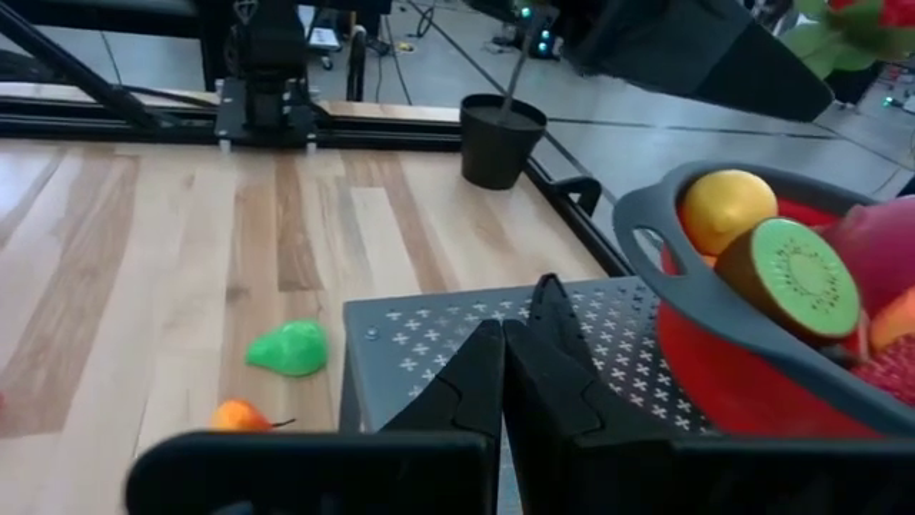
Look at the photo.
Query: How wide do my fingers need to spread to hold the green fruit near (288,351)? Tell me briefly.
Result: The green fruit near (288,351): about 3.9 centimeters.
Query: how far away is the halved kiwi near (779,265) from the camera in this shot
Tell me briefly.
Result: I'd estimate 16.7 centimeters.
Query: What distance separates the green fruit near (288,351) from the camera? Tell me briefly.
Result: 35.5 centimeters.
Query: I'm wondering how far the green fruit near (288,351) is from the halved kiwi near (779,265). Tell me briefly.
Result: Estimated: 31.7 centimeters.
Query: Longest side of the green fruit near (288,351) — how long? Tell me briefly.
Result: My estimate is 5.9 centimeters.
